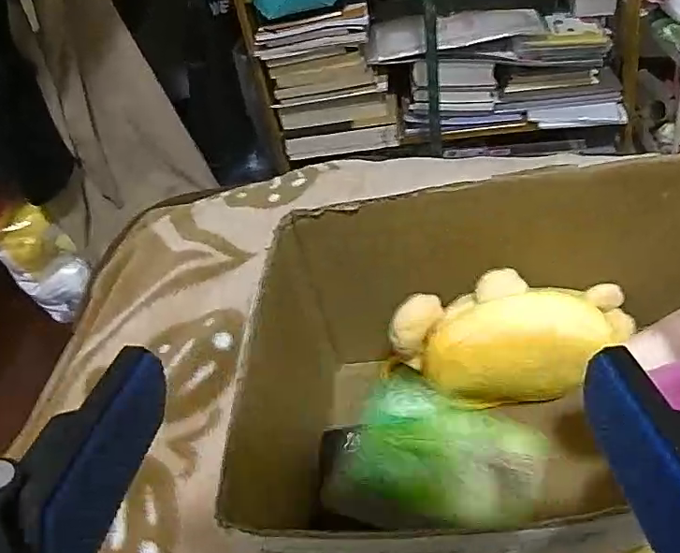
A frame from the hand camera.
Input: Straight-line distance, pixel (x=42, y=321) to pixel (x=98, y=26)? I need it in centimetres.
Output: 63.4 cm.
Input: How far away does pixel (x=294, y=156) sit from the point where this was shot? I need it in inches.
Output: 42.4 in.
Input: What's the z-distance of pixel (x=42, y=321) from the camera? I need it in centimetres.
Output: 111.6 cm.
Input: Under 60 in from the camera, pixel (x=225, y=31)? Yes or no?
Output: Yes.
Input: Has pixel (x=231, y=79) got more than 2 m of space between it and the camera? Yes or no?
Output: No.
